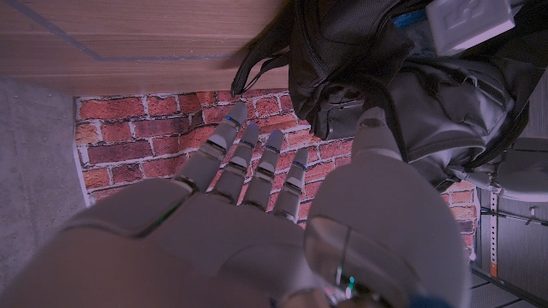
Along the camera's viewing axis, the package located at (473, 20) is 19 centimeters out.
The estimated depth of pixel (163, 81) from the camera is 54 centimeters.
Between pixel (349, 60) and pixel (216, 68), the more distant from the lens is pixel (216, 68).
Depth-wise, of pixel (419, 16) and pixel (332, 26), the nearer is pixel (332, 26).
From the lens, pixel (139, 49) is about 37 centimeters away.
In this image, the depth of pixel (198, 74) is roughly 52 centimeters.
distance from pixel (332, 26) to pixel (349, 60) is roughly 5 centimeters
